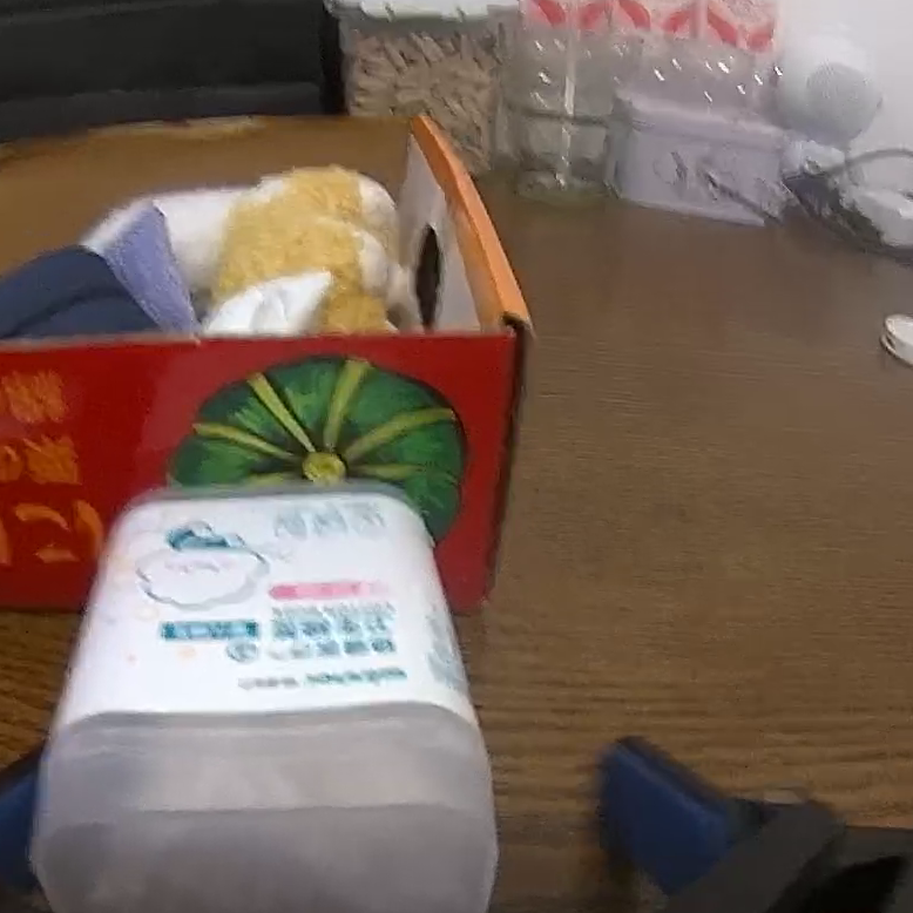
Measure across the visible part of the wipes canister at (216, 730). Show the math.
Physical size ~ 6.2 cm
Edge pixels: (49, 734), (477, 725)
Size in pixels = sqrt((477 - 49)**2 + (734 - 725)**2) = 428 px
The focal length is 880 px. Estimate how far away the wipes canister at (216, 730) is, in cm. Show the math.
Depth = focal length * physical size / size in pixels = 880 * 6.2 / 428 = 12.7 cm
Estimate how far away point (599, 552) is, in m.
0.223
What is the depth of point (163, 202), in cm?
30.7
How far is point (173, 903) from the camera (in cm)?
11.7
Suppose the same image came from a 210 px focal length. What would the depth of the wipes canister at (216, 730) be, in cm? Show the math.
Depth = focal length * physical size / size in pixels = 210 * 6.2 / 428 = 3.0 cm
